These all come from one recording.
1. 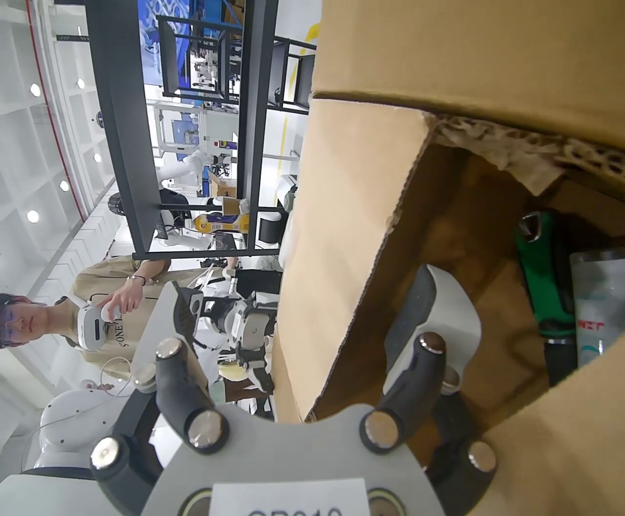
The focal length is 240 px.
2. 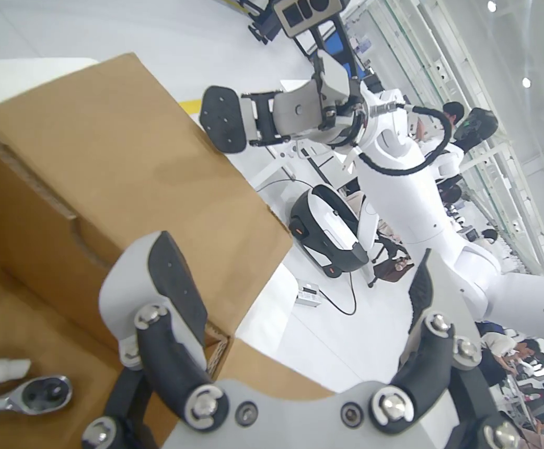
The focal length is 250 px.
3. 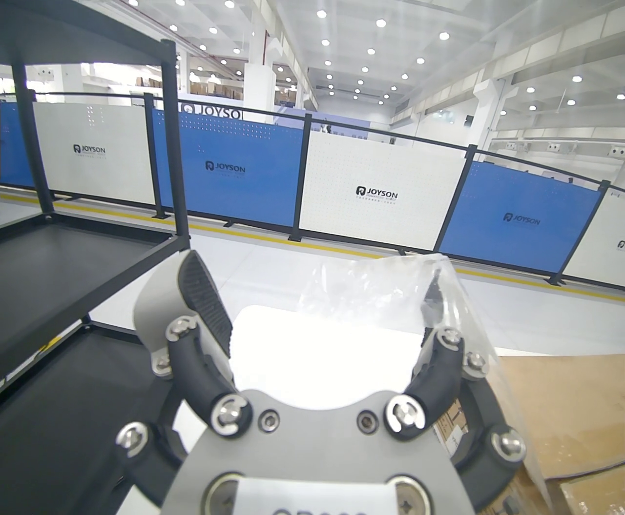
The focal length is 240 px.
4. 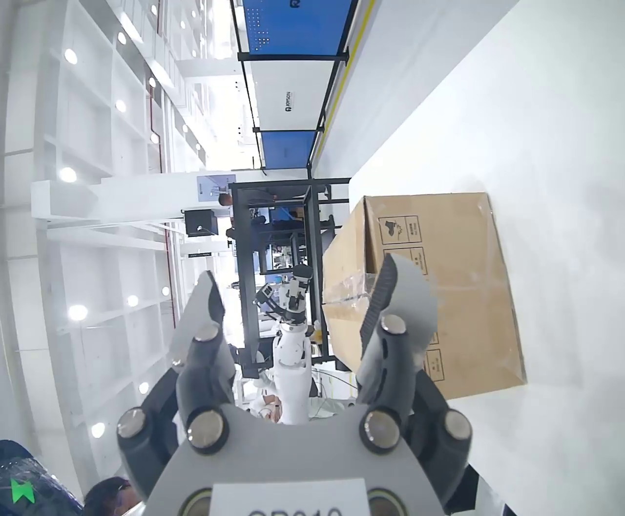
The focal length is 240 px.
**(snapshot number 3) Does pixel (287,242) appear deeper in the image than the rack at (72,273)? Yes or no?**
Yes.

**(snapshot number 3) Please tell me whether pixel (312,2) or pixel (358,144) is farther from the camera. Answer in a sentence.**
Of pixel (312,2) and pixel (358,144), the one sitting further away is pixel (312,2).

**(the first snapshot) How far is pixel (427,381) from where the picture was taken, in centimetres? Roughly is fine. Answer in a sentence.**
The distance between the lens and pixel (427,381) is 6 centimeters.

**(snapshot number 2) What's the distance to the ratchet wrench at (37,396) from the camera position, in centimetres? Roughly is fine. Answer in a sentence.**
The distance from the camera to the ratchet wrench at (37,396) is 21 centimeters.

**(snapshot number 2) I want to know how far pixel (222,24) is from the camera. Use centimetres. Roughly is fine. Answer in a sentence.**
Pixel (222,24) is at a depth of 309 centimeters.

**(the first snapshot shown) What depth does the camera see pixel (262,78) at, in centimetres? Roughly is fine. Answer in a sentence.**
Pixel (262,78) sits 51 centimeters from the camera.

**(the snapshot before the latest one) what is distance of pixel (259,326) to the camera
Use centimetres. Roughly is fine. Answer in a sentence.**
The range from the camera to pixel (259,326) is 45 centimeters.

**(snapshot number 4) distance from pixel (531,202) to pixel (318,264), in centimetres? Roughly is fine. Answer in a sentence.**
The direct distance between pixel (531,202) and pixel (318,264) works out to 81 centimeters.

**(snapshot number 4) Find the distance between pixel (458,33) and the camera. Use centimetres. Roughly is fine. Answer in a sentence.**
The estimated depth of pixel (458,33) from the camera is 104 centimeters.

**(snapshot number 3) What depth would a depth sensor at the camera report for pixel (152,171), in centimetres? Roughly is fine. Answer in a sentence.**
The distance between the camera and pixel (152,171) comes out to 228 centimeters.

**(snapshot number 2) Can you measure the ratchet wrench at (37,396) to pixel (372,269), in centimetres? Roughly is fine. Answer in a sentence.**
Measured point to point, the ratchet wrench at (37,396) and pixel (372,269) are 271 centimeters apart.

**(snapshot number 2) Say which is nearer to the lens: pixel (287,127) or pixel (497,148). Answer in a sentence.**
Measured from the camera, the closer of pixel (287,127) and pixel (497,148) is pixel (287,127).

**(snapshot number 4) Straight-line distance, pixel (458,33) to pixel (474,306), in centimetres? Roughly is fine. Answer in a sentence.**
From pixel (458,33) to pixel (474,306) it is 146 centimeters.

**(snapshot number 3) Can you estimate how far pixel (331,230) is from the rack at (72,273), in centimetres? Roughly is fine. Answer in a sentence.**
The estimated distance from pixel (331,230) to the rack at (72,273) is 227 centimeters.

